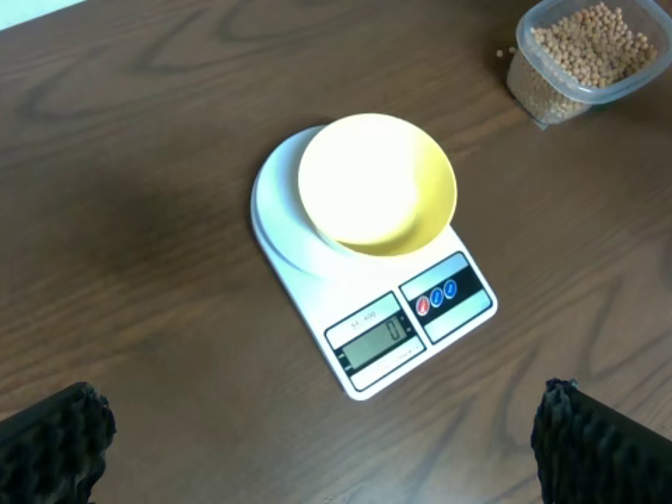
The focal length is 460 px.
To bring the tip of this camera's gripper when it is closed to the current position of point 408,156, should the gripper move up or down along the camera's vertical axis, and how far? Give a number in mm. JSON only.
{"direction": "up", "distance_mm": 113}

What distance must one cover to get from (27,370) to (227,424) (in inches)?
6.22

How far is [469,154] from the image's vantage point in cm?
45.8

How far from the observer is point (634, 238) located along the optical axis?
44.9cm

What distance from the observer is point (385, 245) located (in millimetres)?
370

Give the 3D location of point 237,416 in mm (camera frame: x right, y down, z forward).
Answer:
(-76, 126, 347)

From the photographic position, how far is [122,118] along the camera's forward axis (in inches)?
16.62

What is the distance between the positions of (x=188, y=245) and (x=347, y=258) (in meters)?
0.14

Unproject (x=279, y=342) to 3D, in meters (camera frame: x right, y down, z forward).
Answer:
(-0.046, 0.074, 0.370)

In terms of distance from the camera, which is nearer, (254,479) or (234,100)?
(254,479)

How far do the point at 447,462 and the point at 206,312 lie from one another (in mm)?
225

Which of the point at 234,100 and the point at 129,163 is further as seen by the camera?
the point at 234,100

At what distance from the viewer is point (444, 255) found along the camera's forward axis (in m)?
0.39

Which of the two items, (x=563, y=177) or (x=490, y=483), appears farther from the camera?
(x=563, y=177)

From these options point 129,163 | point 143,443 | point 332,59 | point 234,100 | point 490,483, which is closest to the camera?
point 143,443

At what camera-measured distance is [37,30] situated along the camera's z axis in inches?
17.44

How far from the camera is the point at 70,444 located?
83 mm

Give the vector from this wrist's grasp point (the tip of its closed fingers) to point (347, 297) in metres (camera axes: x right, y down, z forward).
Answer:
(0.012, 0.003, 0.273)

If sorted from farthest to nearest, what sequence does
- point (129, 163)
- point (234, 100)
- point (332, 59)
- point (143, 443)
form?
point (332, 59)
point (234, 100)
point (129, 163)
point (143, 443)

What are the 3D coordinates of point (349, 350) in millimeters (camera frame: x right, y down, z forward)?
(10, 77, 357)

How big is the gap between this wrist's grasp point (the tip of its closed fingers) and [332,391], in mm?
278

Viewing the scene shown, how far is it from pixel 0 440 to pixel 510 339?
1.280ft

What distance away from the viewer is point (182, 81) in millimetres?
444

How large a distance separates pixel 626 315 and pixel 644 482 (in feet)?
1.36

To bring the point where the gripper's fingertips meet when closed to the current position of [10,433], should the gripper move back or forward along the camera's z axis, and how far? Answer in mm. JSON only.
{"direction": "back", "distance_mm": 26}

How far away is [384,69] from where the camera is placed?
482mm

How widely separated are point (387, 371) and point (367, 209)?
0.13 metres
